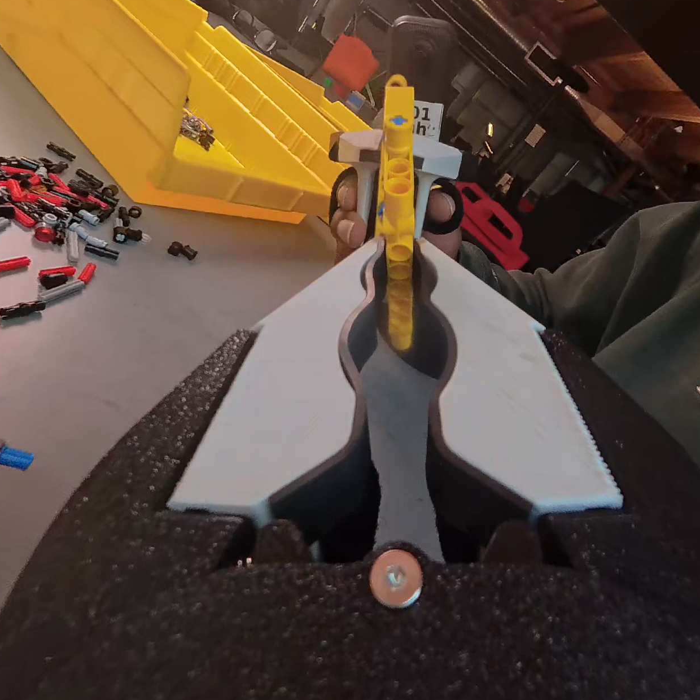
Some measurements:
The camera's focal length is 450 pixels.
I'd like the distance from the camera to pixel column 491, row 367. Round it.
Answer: ~9 centimeters
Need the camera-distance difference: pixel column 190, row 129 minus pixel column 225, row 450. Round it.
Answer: ~39 centimeters
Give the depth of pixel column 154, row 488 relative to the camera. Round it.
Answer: ~7 centimeters
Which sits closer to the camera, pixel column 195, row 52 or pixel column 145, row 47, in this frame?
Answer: pixel column 145, row 47
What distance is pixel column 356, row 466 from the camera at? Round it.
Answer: ~7 centimeters
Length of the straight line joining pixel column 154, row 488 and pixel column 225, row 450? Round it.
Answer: ~1 centimeter
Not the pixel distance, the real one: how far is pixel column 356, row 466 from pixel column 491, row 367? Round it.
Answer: ~3 centimeters
